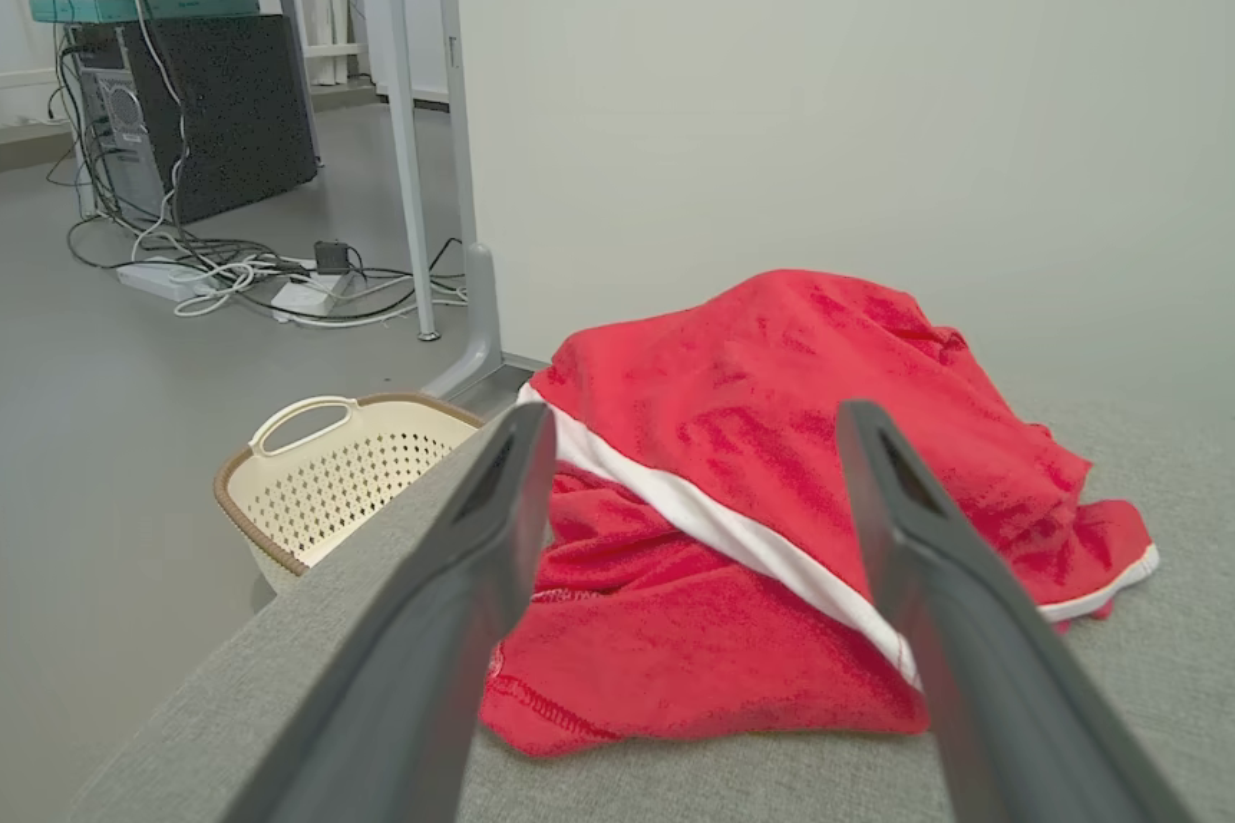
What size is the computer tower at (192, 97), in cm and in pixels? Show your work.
Real size ~ 40.5 cm
Opposite edges: (181, 19), (209, 215)
Apparent size = sqrt((209 - 181)**2 + (215 - 19)**2) = 198 px
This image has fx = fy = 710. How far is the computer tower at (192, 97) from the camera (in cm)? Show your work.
Distance = focal length * real size / apparent size = 710 * 40.5 / 198 = 145.2 cm
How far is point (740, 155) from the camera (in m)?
0.790
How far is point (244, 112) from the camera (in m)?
1.546
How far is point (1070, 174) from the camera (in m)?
0.677
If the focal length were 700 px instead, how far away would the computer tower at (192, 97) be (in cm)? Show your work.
Distance = focal length * real size / apparent size = 700 * 40.5 / 198 = 143.2 cm
